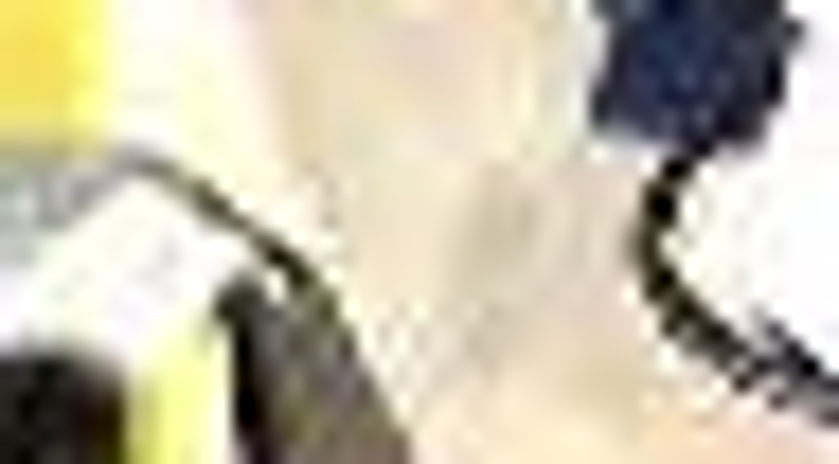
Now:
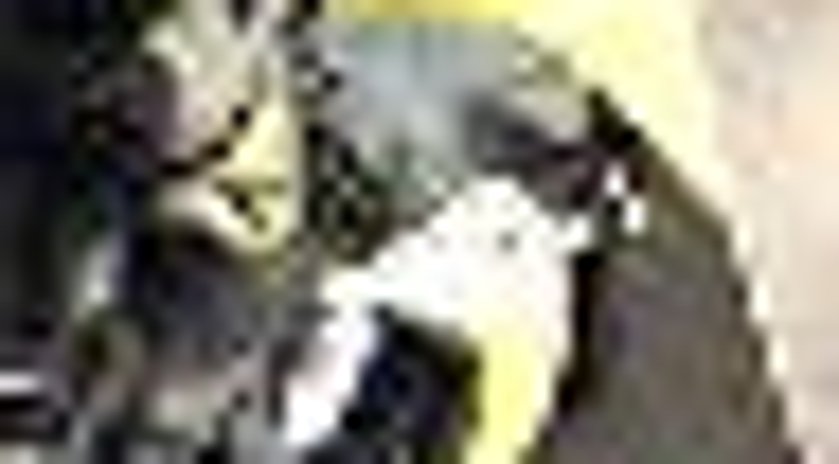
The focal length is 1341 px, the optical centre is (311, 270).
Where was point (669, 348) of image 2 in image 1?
[344, 408]
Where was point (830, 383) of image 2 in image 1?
out of view
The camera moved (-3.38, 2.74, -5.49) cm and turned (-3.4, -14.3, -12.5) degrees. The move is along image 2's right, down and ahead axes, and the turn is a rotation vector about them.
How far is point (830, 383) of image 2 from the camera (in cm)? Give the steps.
Match in image 1: out of view, so can't triangulate
Depth ≈ 42.9 cm
